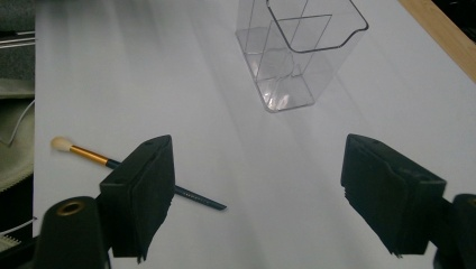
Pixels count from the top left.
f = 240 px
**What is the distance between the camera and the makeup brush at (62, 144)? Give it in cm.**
21.2 cm

